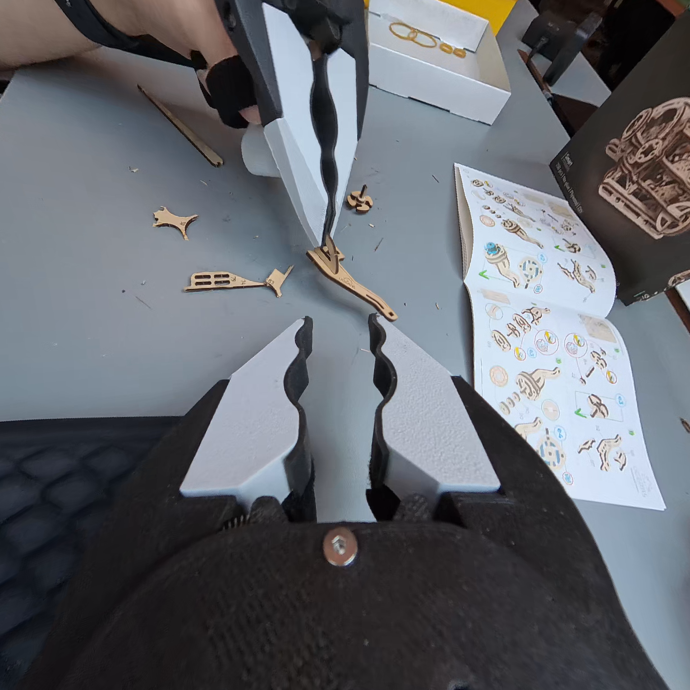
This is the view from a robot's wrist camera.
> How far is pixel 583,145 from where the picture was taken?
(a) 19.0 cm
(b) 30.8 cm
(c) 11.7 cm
(b) 30.8 cm
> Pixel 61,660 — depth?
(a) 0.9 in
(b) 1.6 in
(b) 1.6 in
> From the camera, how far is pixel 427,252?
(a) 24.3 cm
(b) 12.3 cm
(a) 24.3 cm
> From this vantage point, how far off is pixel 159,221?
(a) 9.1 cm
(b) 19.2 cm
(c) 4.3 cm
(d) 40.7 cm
(b) 19.2 cm
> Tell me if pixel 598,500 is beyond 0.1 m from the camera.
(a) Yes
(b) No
(a) Yes
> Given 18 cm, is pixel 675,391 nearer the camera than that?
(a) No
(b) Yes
(a) No
